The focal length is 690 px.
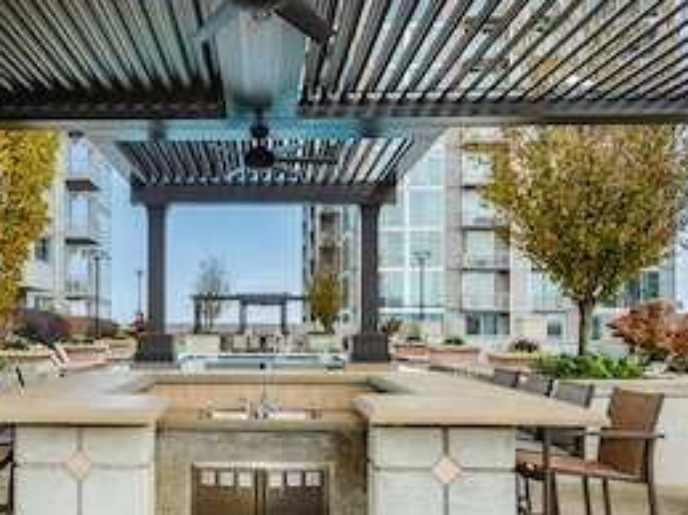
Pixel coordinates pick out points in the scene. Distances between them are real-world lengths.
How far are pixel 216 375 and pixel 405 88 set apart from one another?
3009 mm

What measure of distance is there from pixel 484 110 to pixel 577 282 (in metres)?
3.90

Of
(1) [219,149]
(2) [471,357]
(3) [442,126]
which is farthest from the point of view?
(2) [471,357]

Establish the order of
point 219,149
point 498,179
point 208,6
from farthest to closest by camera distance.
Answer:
point 498,179, point 219,149, point 208,6

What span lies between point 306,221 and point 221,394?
55607 mm

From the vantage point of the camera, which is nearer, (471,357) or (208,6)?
(208,6)

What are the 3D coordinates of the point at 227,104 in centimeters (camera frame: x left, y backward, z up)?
(107, -611, 131)

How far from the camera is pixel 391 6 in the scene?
16.0 ft

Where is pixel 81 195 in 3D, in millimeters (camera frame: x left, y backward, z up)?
(12628, -31603, 2943)

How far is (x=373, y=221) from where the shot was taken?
11090 mm

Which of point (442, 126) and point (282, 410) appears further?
point (442, 126)

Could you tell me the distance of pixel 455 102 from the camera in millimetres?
6759

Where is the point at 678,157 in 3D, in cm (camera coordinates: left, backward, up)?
(-407, -991, 118)

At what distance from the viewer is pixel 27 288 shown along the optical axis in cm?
2276

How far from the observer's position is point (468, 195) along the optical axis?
42.5 meters

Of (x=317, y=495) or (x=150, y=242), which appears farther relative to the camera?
(x=150, y=242)

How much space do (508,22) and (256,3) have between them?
2215mm

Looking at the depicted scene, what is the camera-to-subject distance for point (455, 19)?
199 inches

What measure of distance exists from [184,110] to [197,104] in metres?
0.13

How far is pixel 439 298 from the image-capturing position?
4223 centimetres

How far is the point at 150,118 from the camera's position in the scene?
6297 mm

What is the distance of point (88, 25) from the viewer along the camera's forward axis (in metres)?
4.79

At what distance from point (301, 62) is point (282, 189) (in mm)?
5295
